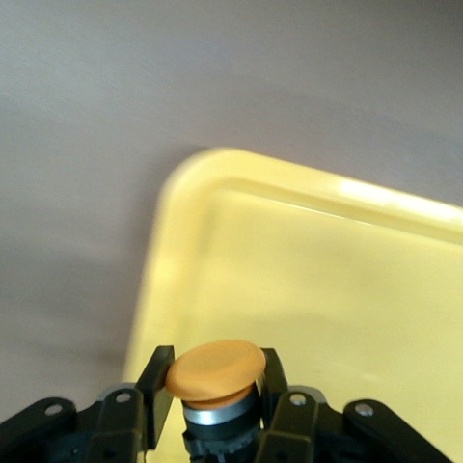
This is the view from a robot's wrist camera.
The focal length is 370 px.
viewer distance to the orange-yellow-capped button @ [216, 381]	12.9 cm
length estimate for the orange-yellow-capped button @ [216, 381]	3.7 cm
